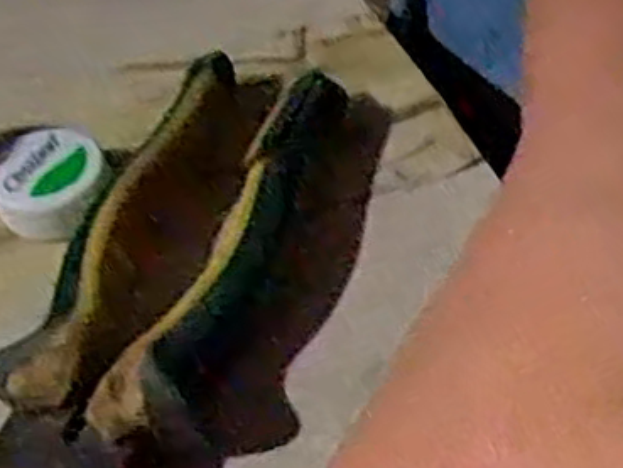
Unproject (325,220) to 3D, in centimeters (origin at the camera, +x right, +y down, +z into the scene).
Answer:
(0.4, -0.4, 28.0)

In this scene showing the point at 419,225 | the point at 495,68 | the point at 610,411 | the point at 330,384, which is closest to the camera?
the point at 610,411

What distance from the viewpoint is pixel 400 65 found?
33.3cm

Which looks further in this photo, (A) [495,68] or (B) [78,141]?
(A) [495,68]

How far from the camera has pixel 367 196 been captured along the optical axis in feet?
0.961

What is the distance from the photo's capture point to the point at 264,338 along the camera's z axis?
25.6 cm

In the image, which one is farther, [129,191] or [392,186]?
[392,186]

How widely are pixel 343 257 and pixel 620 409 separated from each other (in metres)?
0.157

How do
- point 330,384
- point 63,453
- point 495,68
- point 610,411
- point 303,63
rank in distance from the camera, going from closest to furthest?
1. point 610,411
2. point 63,453
3. point 330,384
4. point 303,63
5. point 495,68

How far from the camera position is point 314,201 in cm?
28.1

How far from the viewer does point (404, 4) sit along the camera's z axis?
0.364 m

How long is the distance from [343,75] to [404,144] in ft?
0.119

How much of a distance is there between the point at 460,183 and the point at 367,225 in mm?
32

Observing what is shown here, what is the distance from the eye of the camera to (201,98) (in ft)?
0.986

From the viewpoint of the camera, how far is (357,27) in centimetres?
35.4

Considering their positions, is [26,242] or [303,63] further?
[303,63]

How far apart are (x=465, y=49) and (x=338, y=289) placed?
13.8 centimetres

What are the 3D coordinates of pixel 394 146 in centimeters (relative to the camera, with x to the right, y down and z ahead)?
(2.5, -2.6, 30.4)

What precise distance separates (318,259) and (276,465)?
5.8cm

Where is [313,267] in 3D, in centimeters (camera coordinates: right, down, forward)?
(0.0, 0.9, 27.2)

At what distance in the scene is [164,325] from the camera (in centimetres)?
24.3

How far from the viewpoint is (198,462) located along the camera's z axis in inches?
9.25
